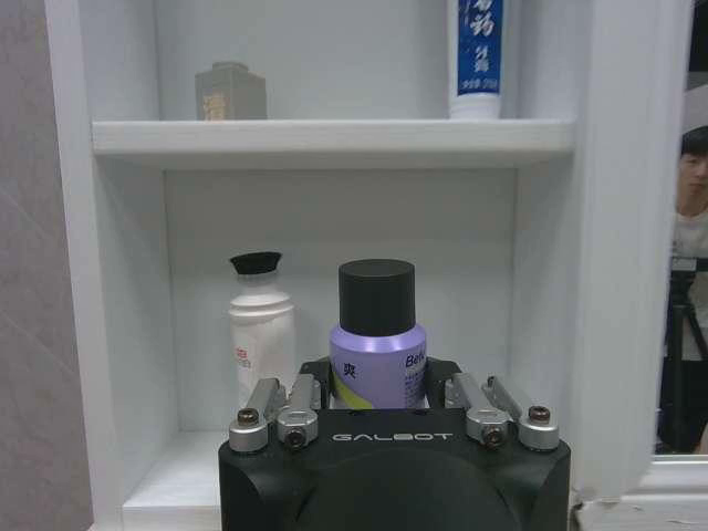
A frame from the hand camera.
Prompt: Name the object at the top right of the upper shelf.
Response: A toothpaste tube

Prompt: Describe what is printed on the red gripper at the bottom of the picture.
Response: The gripper is black, not red, and it has the word GALBOT printed on it.

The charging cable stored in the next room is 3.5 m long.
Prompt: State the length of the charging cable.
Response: 3.5 m

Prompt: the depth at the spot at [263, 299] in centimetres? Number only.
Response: 26.4

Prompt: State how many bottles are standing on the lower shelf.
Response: Two

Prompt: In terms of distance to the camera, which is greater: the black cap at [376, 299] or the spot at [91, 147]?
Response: spot at [91, 147]

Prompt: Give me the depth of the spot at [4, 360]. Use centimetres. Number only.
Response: 35.5

